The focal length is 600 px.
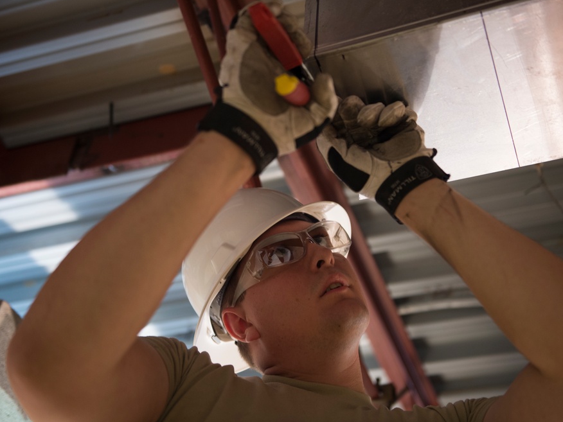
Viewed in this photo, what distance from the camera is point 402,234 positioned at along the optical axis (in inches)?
157

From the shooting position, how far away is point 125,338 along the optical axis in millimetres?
1294

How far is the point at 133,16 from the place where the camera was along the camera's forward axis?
309cm

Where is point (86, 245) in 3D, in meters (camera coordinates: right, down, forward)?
(-0.43, 0.08, 1.32)

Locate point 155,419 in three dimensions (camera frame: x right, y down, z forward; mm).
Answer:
(-335, 557, 1608)

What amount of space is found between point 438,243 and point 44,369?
1039mm

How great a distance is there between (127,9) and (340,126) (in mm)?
1805

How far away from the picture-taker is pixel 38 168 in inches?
138

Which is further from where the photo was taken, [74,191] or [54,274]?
[74,191]

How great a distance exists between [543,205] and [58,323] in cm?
334

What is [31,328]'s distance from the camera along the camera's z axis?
50.0 inches

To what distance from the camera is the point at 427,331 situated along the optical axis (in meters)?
4.74

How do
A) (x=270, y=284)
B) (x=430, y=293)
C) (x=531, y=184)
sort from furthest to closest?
(x=430, y=293)
(x=531, y=184)
(x=270, y=284)

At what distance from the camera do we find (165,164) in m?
3.49

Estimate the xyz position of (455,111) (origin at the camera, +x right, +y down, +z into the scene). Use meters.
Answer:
(0.53, -0.30, 1.83)

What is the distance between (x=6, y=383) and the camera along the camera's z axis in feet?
9.31

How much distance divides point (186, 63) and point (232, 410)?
2263 millimetres

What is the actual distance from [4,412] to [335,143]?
2188 mm

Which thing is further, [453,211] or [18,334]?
[453,211]

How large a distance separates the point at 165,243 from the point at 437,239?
771mm

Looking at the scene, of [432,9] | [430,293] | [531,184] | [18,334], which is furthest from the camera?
[430,293]

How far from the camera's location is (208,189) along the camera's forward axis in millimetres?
1367

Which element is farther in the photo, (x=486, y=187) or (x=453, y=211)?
(x=486, y=187)
